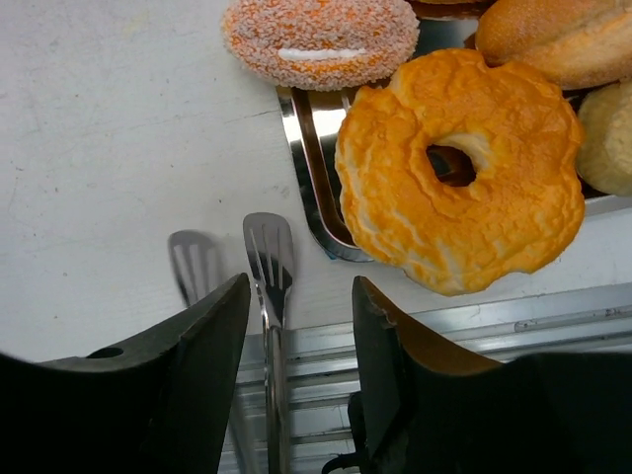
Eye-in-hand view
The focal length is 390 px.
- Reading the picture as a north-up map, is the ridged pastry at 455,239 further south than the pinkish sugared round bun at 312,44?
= yes
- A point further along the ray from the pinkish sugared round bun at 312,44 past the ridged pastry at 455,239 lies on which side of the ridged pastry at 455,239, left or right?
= right
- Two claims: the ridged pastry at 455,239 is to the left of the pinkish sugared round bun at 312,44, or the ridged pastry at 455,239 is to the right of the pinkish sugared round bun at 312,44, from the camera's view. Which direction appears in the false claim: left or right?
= left
